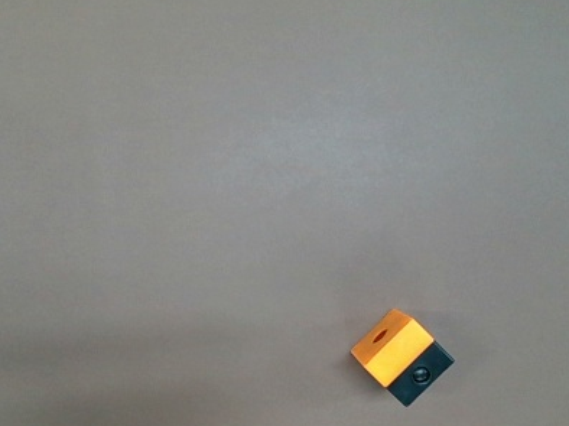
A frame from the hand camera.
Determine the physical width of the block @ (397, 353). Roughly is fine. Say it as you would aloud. Eighty-eight millimetres
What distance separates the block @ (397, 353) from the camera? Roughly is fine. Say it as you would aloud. Five hundred seventy-five millimetres
